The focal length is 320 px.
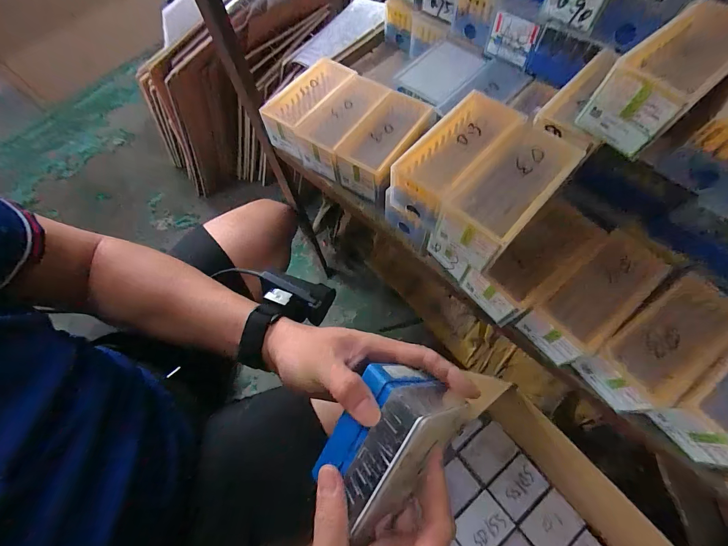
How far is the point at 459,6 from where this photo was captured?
40.0cm

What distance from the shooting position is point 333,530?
210 millimetres

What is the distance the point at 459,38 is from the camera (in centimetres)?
42.5

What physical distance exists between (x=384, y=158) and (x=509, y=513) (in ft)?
2.29

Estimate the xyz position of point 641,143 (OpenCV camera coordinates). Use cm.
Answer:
(21.5, -10.0, 24.9)

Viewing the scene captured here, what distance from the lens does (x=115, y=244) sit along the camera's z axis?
33.5cm

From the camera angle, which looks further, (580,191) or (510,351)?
(510,351)

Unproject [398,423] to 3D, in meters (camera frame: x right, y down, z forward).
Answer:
(0.024, 0.107, 0.228)

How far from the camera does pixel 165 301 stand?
310 mm

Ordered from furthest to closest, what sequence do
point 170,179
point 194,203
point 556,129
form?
point 170,179
point 194,203
point 556,129

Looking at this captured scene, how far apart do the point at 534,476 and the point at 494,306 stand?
21.46 inches

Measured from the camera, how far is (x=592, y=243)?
11.77 inches

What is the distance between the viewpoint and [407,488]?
0.26 meters

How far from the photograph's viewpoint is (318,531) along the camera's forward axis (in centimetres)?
21.1

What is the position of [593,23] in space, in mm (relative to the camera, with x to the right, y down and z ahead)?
(227, -247, 317)

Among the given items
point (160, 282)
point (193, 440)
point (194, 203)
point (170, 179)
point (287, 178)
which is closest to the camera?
point (160, 282)

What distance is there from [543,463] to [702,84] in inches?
25.27

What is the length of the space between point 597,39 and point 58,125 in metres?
1.78

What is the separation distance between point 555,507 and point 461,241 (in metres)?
0.67

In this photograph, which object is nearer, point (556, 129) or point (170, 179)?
point (556, 129)

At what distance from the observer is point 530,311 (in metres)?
0.28

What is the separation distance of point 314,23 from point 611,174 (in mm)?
688

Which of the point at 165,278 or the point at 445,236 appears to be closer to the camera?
the point at 445,236
